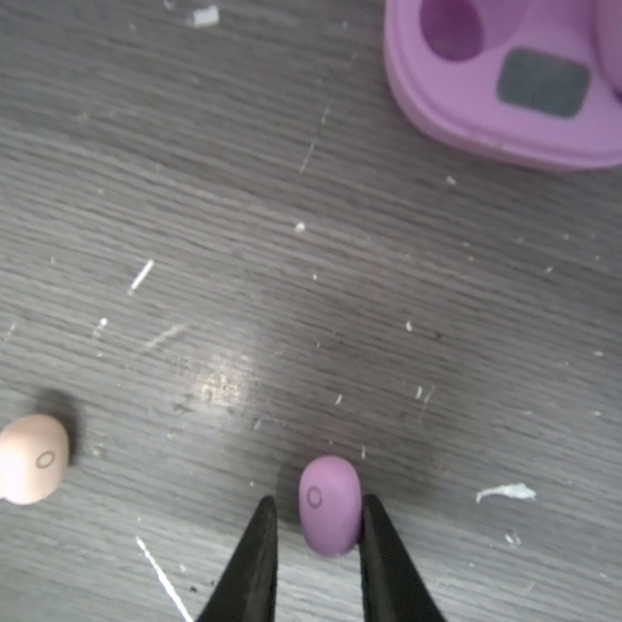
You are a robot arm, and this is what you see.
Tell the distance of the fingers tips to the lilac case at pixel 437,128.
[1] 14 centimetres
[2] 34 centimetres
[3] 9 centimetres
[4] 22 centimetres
[3] 9 centimetres
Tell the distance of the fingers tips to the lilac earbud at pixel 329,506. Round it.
1 centimetre.
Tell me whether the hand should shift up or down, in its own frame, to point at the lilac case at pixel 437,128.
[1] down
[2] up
[2] up
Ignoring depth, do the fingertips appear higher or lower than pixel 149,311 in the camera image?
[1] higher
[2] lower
[2] lower
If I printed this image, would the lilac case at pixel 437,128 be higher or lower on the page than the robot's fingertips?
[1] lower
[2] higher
[2] higher
